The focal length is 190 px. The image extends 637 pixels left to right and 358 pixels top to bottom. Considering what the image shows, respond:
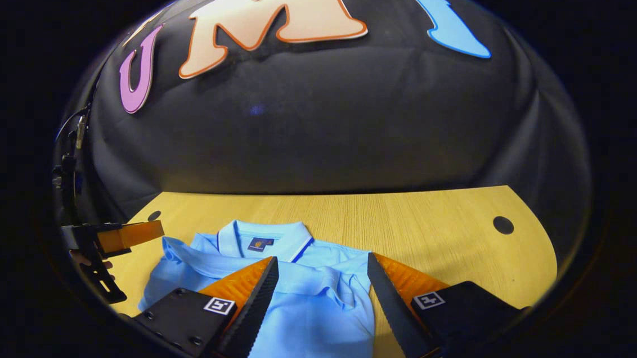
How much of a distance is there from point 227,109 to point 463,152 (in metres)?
0.50

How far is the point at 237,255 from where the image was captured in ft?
0.80

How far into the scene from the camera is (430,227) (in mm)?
247

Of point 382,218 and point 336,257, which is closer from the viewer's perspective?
point 336,257

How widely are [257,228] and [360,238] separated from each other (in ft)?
0.60

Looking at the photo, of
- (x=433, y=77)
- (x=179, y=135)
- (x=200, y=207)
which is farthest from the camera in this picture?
(x=200, y=207)

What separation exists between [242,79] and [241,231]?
12.47 inches

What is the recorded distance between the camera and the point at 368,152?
0.32 m

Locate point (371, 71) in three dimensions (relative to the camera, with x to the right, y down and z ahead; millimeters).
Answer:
(85, -202, 239)

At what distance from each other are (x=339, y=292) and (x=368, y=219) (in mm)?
156

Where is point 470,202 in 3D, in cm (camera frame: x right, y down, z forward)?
(31.7, 5.3, 27.5)

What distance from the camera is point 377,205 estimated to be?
323 millimetres

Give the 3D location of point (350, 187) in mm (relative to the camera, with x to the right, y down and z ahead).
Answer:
(66, 21, 369)

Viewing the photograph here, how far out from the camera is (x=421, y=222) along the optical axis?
0.26m

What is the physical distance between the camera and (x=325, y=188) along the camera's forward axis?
37.5cm

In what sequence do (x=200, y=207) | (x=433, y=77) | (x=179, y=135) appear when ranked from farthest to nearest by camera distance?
(x=200, y=207) > (x=179, y=135) > (x=433, y=77)

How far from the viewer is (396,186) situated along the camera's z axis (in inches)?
14.03

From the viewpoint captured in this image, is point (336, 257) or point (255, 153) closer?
point (336, 257)

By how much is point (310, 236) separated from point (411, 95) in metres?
0.32

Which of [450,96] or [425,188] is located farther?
[425,188]

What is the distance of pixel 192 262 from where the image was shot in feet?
0.67

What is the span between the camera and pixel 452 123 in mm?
266

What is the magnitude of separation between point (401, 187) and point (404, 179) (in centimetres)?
2.2
